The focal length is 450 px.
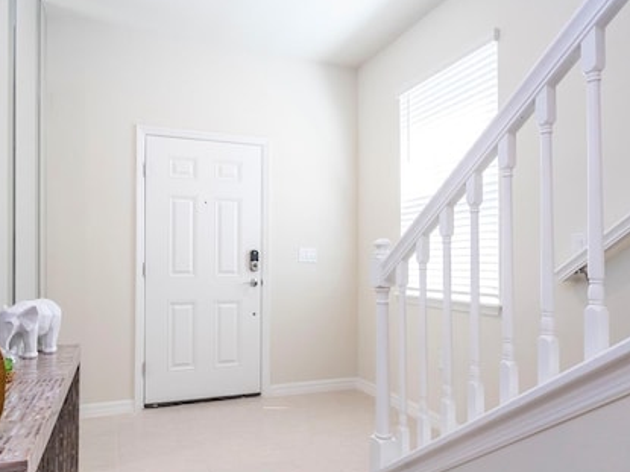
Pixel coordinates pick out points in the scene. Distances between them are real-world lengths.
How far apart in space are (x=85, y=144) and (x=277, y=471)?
239 centimetres

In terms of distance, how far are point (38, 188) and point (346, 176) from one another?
2304 millimetres

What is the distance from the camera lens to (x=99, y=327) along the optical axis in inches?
115

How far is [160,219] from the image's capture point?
3159 mm

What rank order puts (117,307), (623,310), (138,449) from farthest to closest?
(117,307) > (138,449) > (623,310)

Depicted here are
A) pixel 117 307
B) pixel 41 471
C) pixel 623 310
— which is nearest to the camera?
pixel 41 471

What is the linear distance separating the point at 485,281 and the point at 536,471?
1.67 m

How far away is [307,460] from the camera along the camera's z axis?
2346mm

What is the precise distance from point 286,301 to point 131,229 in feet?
4.27

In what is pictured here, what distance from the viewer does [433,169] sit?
10.0ft

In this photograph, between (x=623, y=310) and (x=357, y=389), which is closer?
(x=623, y=310)

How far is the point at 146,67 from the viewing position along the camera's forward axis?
3169mm

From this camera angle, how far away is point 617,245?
1917mm

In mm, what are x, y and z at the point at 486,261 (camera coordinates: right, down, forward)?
(938, 151, 2619)

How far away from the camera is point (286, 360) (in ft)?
11.6

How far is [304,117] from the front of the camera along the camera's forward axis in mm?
3694

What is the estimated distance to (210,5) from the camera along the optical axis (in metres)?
2.90

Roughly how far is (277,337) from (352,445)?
1145mm

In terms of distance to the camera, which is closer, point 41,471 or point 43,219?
point 41,471

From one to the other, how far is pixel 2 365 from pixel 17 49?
1.94 metres

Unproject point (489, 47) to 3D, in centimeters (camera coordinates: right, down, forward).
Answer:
(97, -106, 273)

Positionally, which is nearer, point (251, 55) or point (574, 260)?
point (574, 260)

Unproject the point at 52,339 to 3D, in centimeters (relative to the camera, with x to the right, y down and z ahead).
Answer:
(-98, 39, 157)
